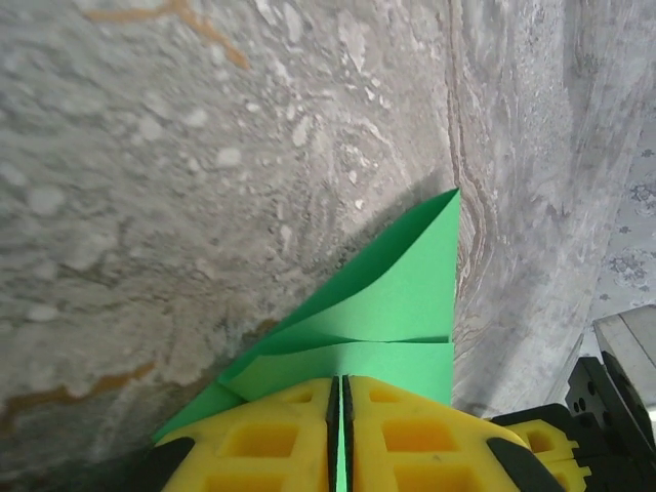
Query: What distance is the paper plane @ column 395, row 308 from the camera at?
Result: approximately 108 millimetres
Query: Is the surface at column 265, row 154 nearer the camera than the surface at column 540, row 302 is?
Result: yes
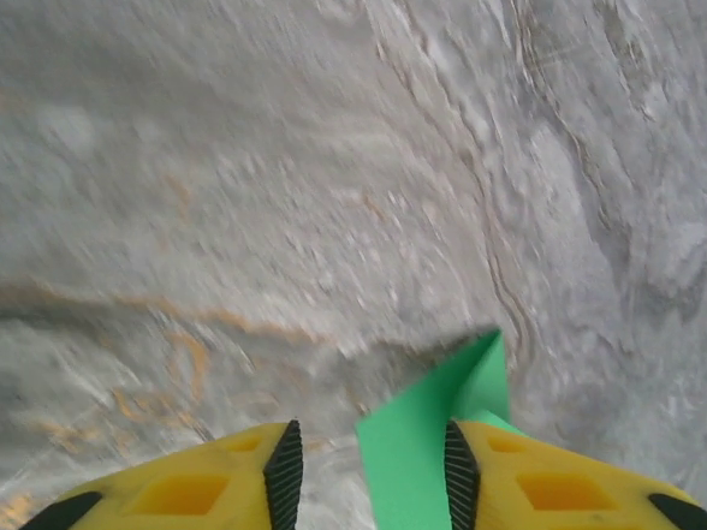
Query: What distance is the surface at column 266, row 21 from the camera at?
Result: approximately 138 millimetres
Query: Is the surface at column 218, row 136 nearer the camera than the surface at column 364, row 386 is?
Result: yes
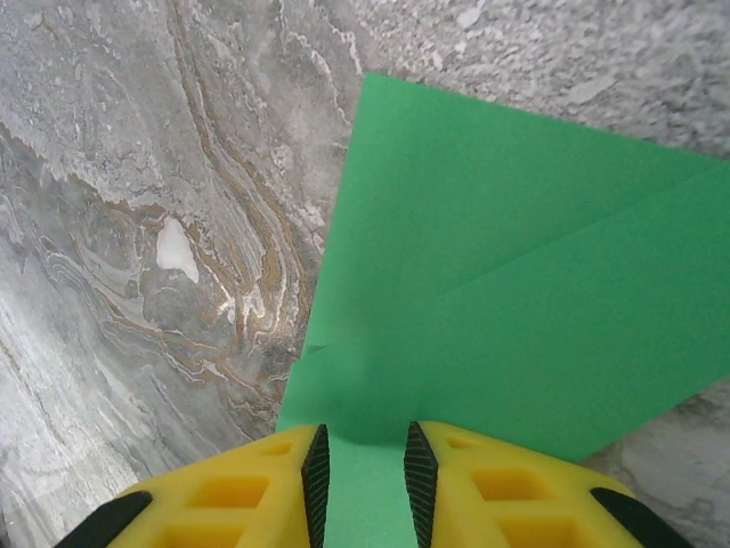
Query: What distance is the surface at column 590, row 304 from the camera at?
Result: approximately 70 millimetres
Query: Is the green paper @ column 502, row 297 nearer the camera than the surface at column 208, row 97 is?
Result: yes
